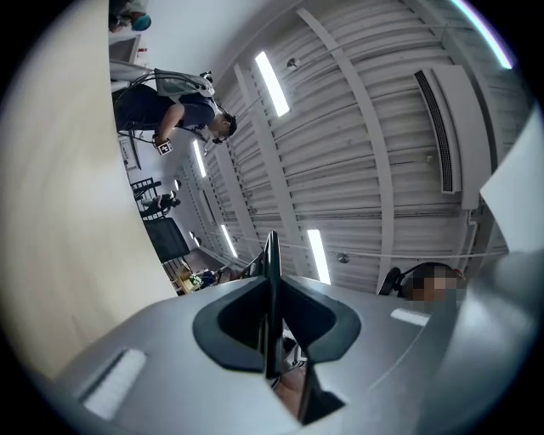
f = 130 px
Measured in 3D, the distance from the spot at pixel column 295, row 189 to the spot at pixel column 213, row 205 is 354 centimetres.
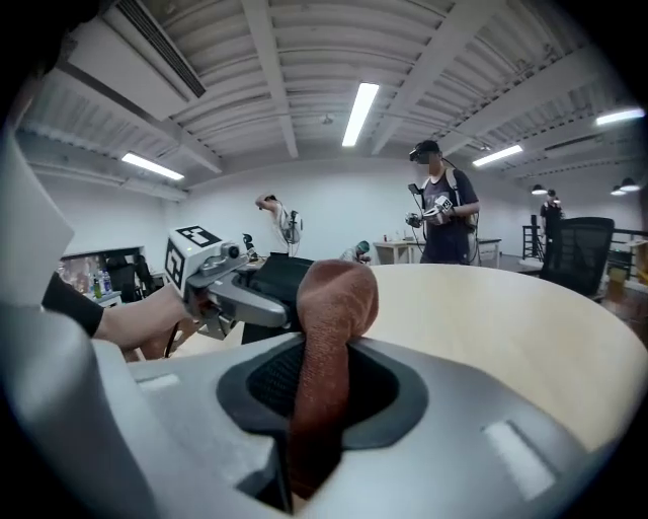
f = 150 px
Measured in 3D, the distance from the spot at pixel column 342, row 208 to the spot at pixel column 343, row 162 is 109 centimetres.
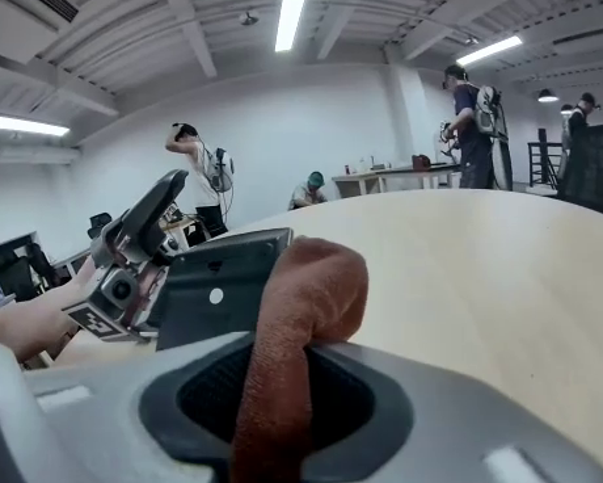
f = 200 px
Measured in 3D, the distance from the spot at pixel column 382, row 112 to the spot at pixel column 184, row 223 is 376 centimetres.
